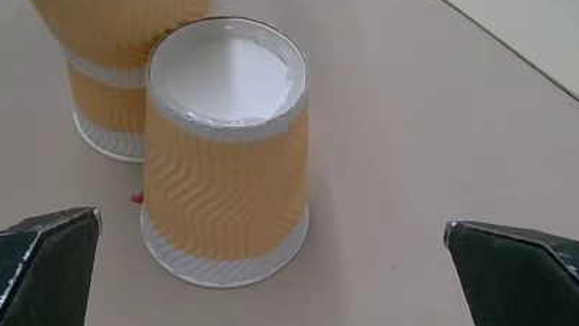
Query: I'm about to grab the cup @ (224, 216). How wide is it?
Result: Around 56mm across.
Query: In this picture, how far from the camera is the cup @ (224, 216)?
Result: Estimated at 201mm.
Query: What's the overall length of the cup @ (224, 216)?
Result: Somewhere around 104mm.
